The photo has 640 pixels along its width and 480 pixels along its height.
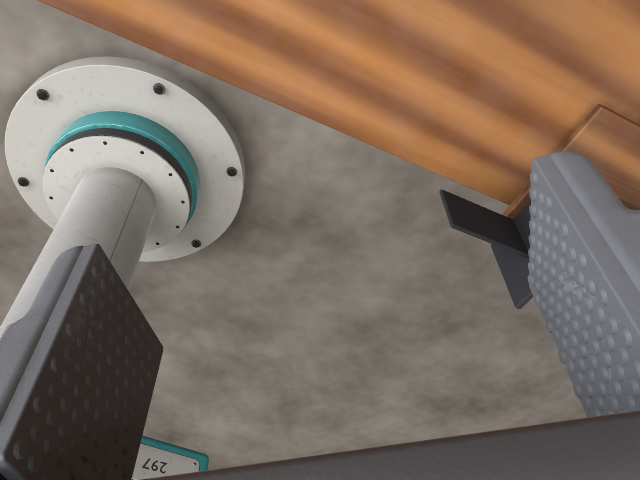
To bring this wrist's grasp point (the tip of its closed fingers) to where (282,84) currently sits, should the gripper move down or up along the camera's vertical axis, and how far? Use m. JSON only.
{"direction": "up", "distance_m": 0.122}

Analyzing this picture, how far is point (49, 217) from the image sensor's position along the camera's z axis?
1378 mm

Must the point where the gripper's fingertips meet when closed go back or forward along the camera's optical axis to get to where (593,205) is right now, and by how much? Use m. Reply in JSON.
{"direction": "back", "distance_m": 0.034}

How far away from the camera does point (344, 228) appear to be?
1481mm

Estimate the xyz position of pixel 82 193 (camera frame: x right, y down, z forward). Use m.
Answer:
(-0.475, -0.093, 1.115)

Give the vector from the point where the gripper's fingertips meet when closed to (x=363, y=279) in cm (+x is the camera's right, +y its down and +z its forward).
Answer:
(12.4, 10.8, 147.2)

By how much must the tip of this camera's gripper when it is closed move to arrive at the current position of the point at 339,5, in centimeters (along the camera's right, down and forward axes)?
(1.3, -16.7, 25.1)

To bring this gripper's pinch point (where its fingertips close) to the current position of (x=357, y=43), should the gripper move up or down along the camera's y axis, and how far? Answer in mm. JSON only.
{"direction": "up", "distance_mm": 147}

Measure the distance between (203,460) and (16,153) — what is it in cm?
87.9

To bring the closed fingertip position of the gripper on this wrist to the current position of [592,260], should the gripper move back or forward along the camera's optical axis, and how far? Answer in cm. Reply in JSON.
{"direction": "back", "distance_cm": 4.1}

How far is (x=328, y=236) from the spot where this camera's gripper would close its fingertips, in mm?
1367

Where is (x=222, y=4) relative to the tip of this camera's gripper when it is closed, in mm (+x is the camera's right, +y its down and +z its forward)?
(-67, -166, 249)

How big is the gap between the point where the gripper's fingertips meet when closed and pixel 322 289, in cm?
150.0

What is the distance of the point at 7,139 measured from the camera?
123.8cm

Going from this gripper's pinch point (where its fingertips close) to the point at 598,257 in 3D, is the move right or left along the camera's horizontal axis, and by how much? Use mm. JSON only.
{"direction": "right", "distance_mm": 44}

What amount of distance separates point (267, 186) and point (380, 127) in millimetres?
965

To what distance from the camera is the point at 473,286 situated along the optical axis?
1.632 m

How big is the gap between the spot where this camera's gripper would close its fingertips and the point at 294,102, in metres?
0.317

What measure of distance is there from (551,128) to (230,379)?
162.2cm

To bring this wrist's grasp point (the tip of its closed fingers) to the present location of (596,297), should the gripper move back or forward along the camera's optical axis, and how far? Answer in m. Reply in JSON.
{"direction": "back", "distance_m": 0.040}
